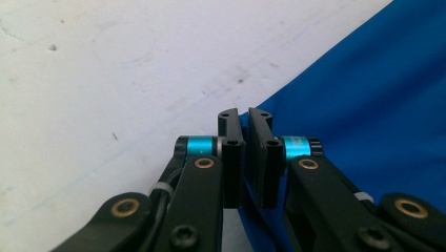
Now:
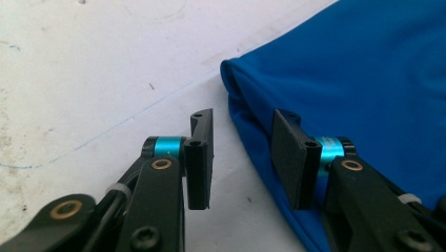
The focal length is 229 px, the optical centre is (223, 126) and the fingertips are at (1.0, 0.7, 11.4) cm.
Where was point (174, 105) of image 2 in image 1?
[136, 156]
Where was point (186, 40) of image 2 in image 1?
[152, 84]
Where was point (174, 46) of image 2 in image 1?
[139, 92]
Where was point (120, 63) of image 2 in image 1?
[85, 112]
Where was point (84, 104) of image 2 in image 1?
[46, 159]
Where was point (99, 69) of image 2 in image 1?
[63, 120]
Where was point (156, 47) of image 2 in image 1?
[121, 94]
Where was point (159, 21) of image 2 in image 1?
[127, 65]
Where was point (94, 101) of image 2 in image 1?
[56, 155]
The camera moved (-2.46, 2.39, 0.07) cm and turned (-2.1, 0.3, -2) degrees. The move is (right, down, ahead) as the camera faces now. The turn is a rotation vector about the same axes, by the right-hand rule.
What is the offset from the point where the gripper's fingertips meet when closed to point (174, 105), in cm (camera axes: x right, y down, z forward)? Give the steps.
In image 1: (136, 156)
Lens distortion: small
Corrected for the turn = (136, 156) rotated by (2.1, -0.3, 2) degrees = (134, 144)
Disparity in x = 134 - 174 = -40 px
Pixels from centre = 134 - 223 = -89 px
Depth = (focal length * move right - pixels from centre * move ahead) / disparity = (229 * (-2.46) - (-89) * 0.07) / (-40) = (-563.34 - (-6.23)) / (-40) = -557.11 / (-40) = 13.9 cm
Right of the camera = (x - centre x) * depth / focal length = (174 - 223) * 13.9 / 229 = -3.0 cm
Down from the camera = (y - centre y) * depth / focal length = (105 - 126) * 13.9 / 229 = -1.3 cm
Offset = (right, down, depth) - fingertips = (-3.0, -1.3, 13.9) - (1.0, 0.7, 11.4) = (-4.0, -2.0, 2.5) cm
Would closing now pinch that exact spot? no
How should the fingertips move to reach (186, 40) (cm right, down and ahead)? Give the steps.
In image 1: (152, 84)
Lens distortion: small
Corrected for the turn = (152, 84) rotated by (2.1, -0.3, 2) degrees = (152, 73)
Disparity in x = 152 - 186 = -34 px
Pixels from centre = 152 - 223 = -71 px
Depth = (focal length * move right - pixels from centre * move ahead) / disparity = (229 * (-2.46) - (-71) * 0.07) / (-34) = (-563.34 - (-4.97)) / (-34) = -558.37 / (-34) = 16.4 cm
Right of the camera = (x - centre x) * depth / focal length = (186 - 223) * 16.4 / 229 = -2.6 cm
Down from the camera = (y - centre y) * depth / focal length = (40 - 126) * 16.4 / 229 = -6.2 cm
Offset = (right, down, depth) - fingertips = (-2.6, -6.2, 16.4) - (1.0, 0.7, 11.4) = (-3.6, -6.9, 5.0) cm
Would closing now pinch that exact spot? no
